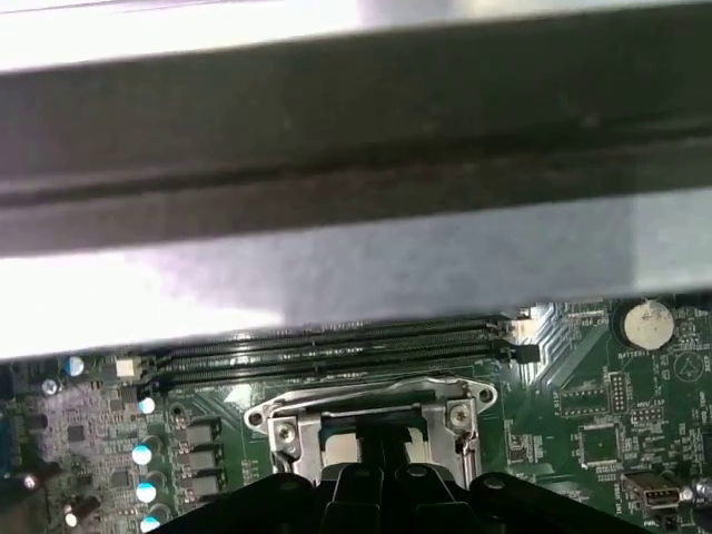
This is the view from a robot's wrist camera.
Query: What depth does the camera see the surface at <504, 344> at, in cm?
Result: 17.3 cm
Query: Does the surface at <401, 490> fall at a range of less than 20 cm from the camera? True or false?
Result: true
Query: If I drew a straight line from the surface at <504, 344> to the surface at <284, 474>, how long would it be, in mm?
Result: 101 mm
